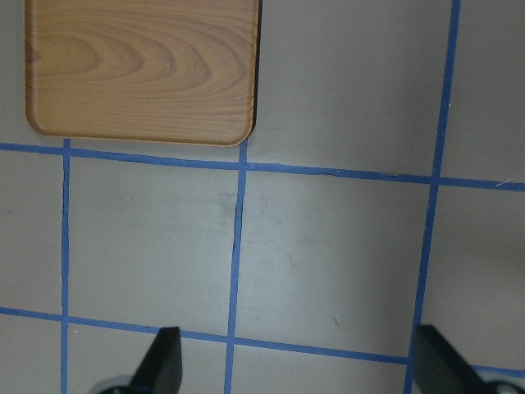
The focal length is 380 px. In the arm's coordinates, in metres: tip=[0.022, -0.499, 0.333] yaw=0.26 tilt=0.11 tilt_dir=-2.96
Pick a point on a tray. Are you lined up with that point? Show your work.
Tray: pixel (140, 66)
Spot straight below the gripper: (303, 217)
Gap right in the image ≈ -0.208 m
Gap up in the image ≈ 0.196 m
Image right, in the arm's axes = (cos(yaw), sin(yaw)) = (cos(0.26), sin(0.26)) = (0.966, 0.257)
Image up, in the arm's axes = (-sin(yaw), cos(yaw)) = (-0.257, 0.966)
Move = gap right × image right + gap up × image up = -0.208 × (0.966, 0.257) + 0.196 × (-0.257, 0.966) = (-0.251, 0.136) m
Goal = tip + move = (0.022, -0.499) + (-0.251, 0.136) = (-0.229, -0.363) m
Length of the move = √((-0.251)² + 0.136²) = 0.285 m
Lined up (within 0.02 m)? 0.285 ≥ 0.02, so no
